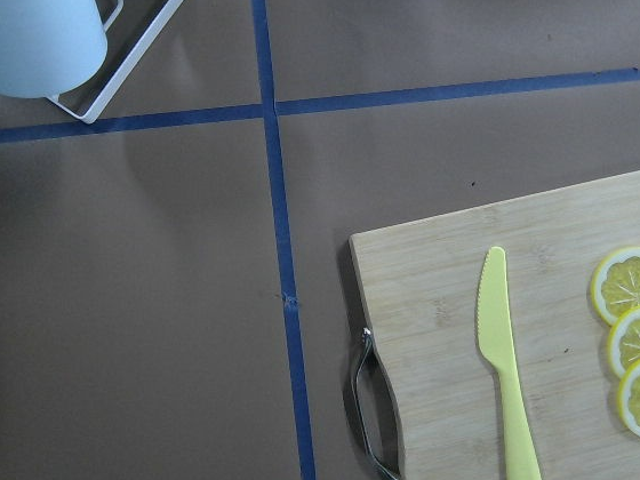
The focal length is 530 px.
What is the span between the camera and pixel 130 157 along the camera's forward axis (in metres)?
0.367

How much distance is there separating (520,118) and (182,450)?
12.87 inches

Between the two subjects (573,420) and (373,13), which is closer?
(573,420)

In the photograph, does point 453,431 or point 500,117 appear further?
point 500,117

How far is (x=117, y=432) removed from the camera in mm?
356

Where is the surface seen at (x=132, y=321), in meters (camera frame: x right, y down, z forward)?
(-0.126, 0.055, 0.361)

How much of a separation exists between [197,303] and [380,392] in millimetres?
138

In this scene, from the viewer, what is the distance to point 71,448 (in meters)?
0.354

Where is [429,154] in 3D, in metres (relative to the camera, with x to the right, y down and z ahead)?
(0.077, -0.060, 0.373)

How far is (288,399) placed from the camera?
36.1 cm

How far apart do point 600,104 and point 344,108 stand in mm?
185

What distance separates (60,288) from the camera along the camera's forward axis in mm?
360

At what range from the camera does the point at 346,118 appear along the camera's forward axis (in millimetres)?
373

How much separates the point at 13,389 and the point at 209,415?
0.428 feet

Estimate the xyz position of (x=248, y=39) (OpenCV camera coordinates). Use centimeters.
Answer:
(-5.0, -14.2, 37.4)

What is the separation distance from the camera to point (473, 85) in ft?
1.237

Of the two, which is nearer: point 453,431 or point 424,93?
point 453,431

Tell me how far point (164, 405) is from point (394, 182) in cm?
21.7

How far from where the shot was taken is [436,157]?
373mm

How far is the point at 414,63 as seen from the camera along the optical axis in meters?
0.376

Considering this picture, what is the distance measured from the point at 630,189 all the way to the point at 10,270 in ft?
1.395
